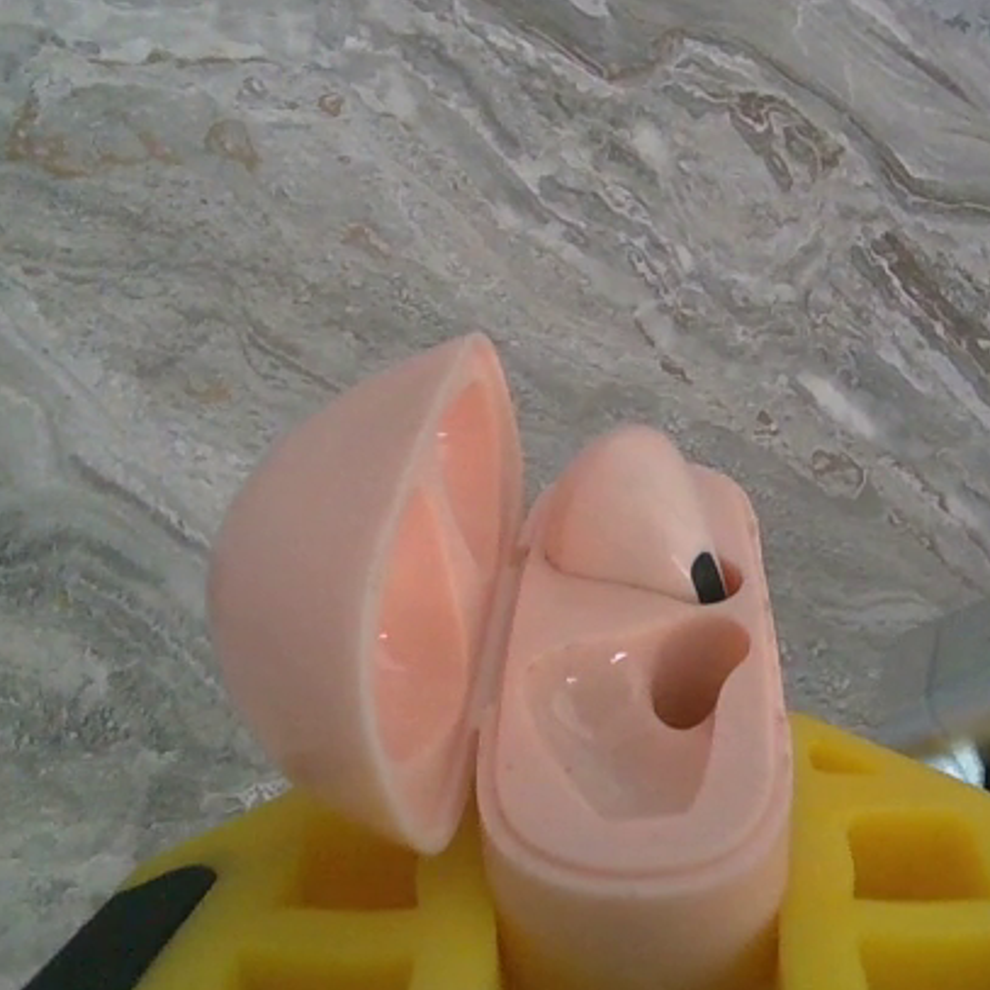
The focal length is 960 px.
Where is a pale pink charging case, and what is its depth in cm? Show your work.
Position in the image: (638, 806)
Opposite edges: (297, 427), (785, 888)
Apparent size = √((785 - 297)² + (888 - 427)²) = 671 px
Physical size ≈ 4.4 cm
Depth = focal length × physical size / apparent size = 960 × 4.4 / 671 = 6.3 cm
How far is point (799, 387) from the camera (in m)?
0.32
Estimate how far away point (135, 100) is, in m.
0.25
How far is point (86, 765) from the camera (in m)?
0.18
